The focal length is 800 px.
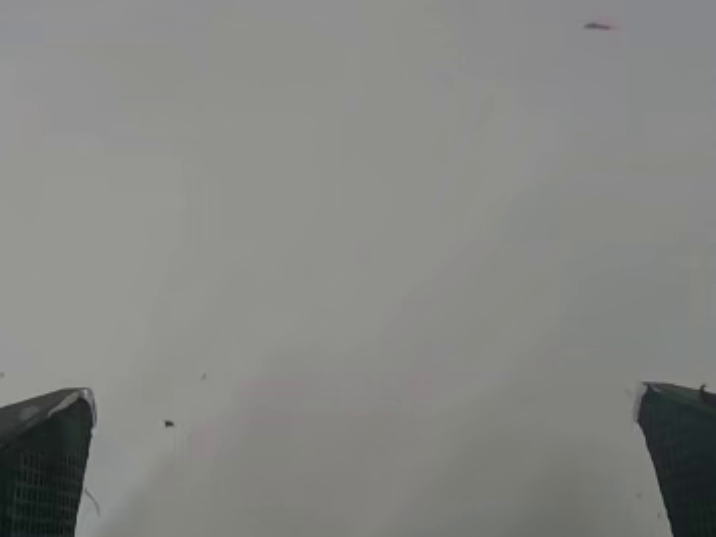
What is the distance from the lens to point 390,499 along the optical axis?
14.1cm

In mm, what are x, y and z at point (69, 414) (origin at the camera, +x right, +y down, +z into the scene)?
(-33, 17, 88)

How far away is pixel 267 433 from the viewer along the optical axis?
0.151 metres

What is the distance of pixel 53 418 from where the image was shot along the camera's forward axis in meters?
0.084

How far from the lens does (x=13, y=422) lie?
80 mm

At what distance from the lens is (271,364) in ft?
0.526

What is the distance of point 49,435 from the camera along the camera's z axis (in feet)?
0.270

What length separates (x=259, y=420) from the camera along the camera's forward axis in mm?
152

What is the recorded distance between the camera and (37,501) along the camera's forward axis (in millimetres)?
77

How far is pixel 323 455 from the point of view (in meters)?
0.147
